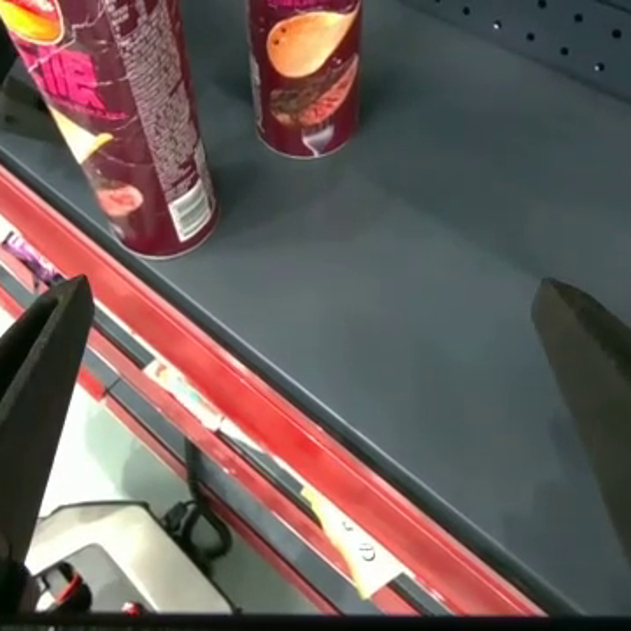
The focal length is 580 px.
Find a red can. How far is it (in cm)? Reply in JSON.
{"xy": [102, 53], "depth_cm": 20.6}
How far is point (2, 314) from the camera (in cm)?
136.0
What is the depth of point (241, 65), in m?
0.408
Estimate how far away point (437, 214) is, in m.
0.333
